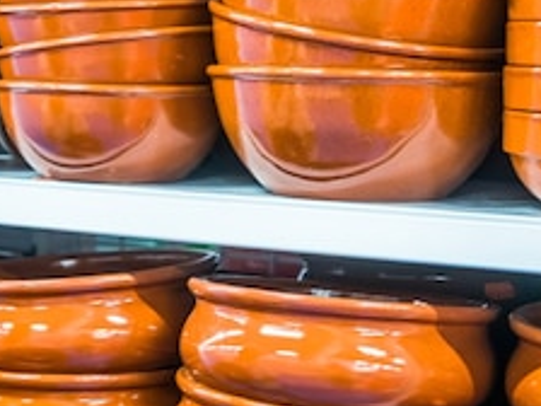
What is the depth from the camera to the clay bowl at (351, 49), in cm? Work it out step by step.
Edges: (209, 11), (501, 62)
Real size parallel to the image plane: about 20.4 cm
Size in the image = sqrt((501 - 209)^2 + (62 - 11)^2) = 296 px
Focal length: about 1570 px
Distance = focal length * real size / size in the image = 1570 * 20.4 / 296 = 108.2 cm
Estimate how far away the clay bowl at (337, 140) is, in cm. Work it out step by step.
Edges: (221, 126), (499, 131)
Real size parallel to the image plane: about 19.3 cm
Size in the image = sqrt((499 - 221)^2 + (131 - 126)^2) = 278 px
Distance = focal length * real size / size in the image = 1570 * 19.3 / 278 = 109.0 cm
